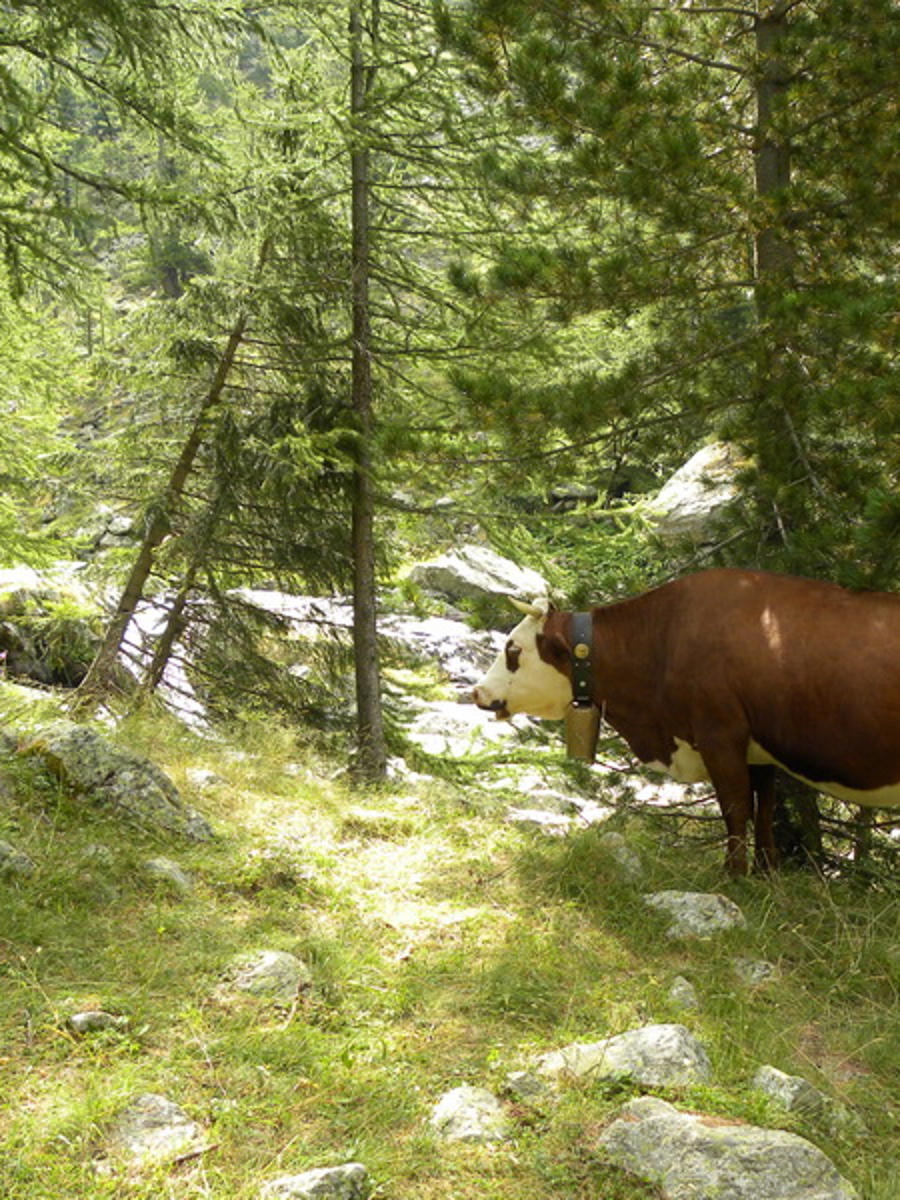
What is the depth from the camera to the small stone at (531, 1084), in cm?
366.6
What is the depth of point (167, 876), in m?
5.297
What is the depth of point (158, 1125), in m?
3.150
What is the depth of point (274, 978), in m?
4.320
